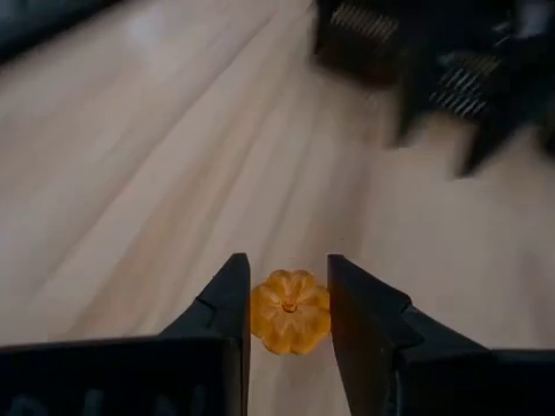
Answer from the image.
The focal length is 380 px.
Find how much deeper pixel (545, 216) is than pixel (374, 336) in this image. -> 0.214 m
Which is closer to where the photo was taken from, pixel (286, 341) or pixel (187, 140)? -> Pixel (286, 341)
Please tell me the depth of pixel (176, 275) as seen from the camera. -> 0.185 m
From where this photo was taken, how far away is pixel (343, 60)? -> 0.363 m
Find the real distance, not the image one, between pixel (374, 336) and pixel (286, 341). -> 0.034 m
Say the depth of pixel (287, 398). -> 0.158 m
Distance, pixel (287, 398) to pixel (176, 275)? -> 0.077 m
